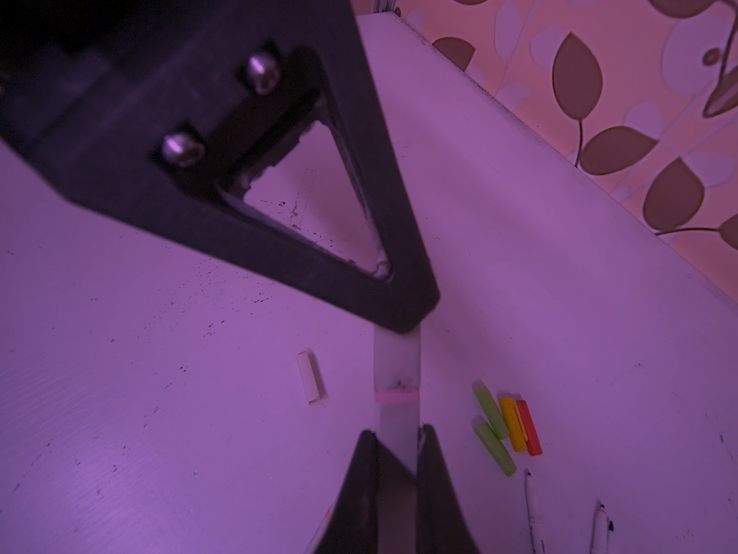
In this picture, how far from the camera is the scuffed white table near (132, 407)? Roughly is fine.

238 millimeters.

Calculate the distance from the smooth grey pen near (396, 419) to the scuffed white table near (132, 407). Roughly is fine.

Close to 235 millimeters.

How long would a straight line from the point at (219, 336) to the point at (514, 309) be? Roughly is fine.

It's about 290 millimeters.

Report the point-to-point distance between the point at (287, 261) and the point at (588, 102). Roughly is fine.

That's roughly 589 millimeters.

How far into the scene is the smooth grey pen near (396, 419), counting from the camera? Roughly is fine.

89 millimeters.

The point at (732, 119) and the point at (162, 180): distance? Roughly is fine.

Just about 597 millimeters.

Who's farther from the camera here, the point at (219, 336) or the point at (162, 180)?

That's the point at (219, 336).

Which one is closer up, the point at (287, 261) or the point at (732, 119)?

That would be the point at (287, 261).

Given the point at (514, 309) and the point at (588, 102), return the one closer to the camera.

That's the point at (514, 309).

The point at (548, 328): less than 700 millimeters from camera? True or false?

true

